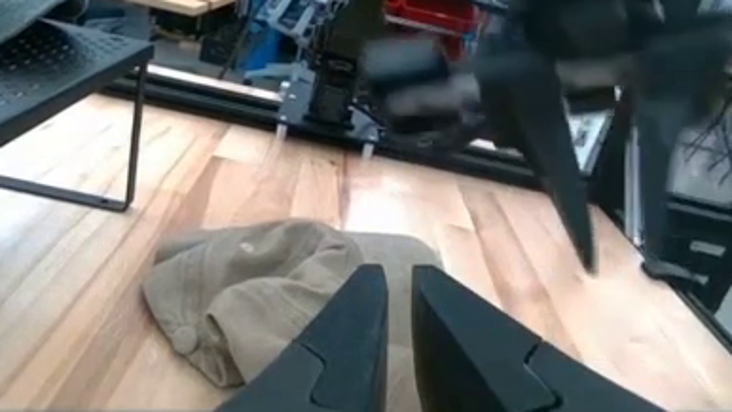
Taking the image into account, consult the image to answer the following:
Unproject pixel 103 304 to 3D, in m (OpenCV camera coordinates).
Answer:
(-0.162, 0.061, 0.373)

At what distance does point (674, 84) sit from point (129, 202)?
0.41m

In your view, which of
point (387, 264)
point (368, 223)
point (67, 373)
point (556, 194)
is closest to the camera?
point (556, 194)

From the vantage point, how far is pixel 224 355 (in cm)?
33.2

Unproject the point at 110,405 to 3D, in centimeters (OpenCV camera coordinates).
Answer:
(-12.8, 9.9, 30.4)

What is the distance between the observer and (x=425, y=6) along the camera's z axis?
440.7cm

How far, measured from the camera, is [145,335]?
35.8 centimetres

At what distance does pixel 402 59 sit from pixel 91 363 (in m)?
0.23

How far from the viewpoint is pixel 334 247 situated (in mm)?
398

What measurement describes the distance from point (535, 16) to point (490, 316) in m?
0.18

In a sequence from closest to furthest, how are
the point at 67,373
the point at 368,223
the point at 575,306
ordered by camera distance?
1. the point at 67,373
2. the point at 575,306
3. the point at 368,223

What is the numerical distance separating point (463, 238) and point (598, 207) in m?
0.28

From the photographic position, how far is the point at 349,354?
71mm

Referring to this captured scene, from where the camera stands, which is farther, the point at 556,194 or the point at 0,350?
the point at 0,350

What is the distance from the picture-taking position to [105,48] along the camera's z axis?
0.39 meters

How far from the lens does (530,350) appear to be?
0.07 m

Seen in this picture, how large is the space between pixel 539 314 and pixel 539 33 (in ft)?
1.02

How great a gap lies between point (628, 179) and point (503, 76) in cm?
58.6

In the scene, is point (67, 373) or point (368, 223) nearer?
point (67, 373)

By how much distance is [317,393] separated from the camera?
6.3cm

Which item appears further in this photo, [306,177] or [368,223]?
[306,177]

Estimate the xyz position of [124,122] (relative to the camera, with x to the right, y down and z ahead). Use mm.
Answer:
(-260, -90, 650)

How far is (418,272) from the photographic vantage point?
0.10 m
